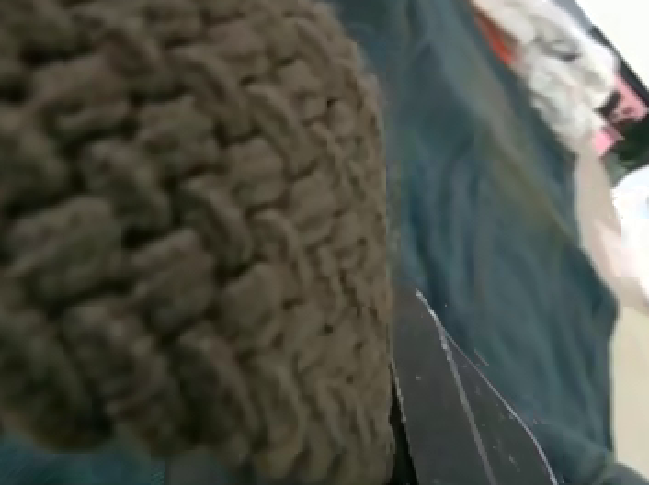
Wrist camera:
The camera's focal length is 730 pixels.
**For this image, is the camera closer to the spot at pixel <477, 302> or not, when compared with the braid @ <13, 214>?**
No

**is the spot at pixel <523, 335> further away than 800 millimetres from cam**
No

**Which is closer to where the photo was taken from, the spot at pixel <421, 96> or the spot at pixel <98, 65>?**
spot at pixel <98, 65>

**Which is at a greater distance from the camera, the spot at pixel <600, 355> or the spot at pixel <353, 263>?**
spot at pixel <600, 355>

**quick q: the spot at pixel <70, 158> under 34 millimetres from the cam?**
No

**Report the point-to-point distance between the braid @ <13, 214> and the spot at pixel <70, 158>. Answer in mm. Leave out the unit.**
5

